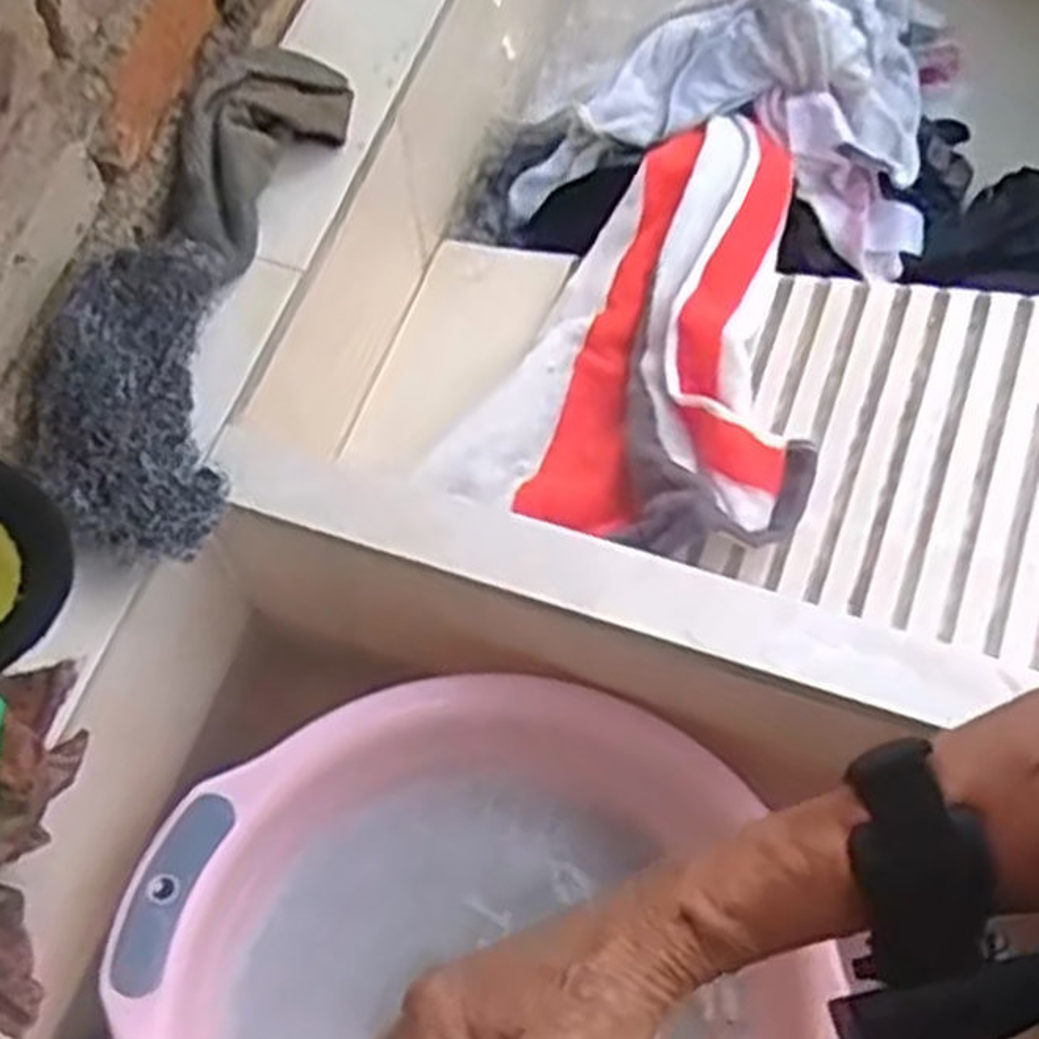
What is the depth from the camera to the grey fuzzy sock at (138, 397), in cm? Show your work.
Opposite edges: (118, 249), (128, 558)
Actual span parallel to the image plane: about 12.4 cm
Apparent span = sqrt((128 - 118)^2 + (558 - 249)^2) = 309 px
Focal length: about 1210 px
Depth = focal length * actual span / apparent span = 1210 * 12.4 / 309 = 48.6 cm
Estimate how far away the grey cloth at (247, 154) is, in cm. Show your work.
Opposite edges: (310, 57), (169, 240)
Actual span parallel to the image plane: about 10.6 cm
Apparent span = sqrt((310 - 169)^2 + (240 - 57)^2) = 231 px
Depth = focal length * actual span / apparent span = 1210 * 10.6 / 231 = 55.5 cm
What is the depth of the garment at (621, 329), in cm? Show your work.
Opposite edges: (672, 135), (669, 555)
Actual span parallel to the image plane: about 21.4 cm
Apparent span = sqrt((672 - 669)^2 + (555 - 135)^2) = 420 px
Depth = focal length * actual span / apparent span = 1210 * 21.4 / 420 = 61.7 cm
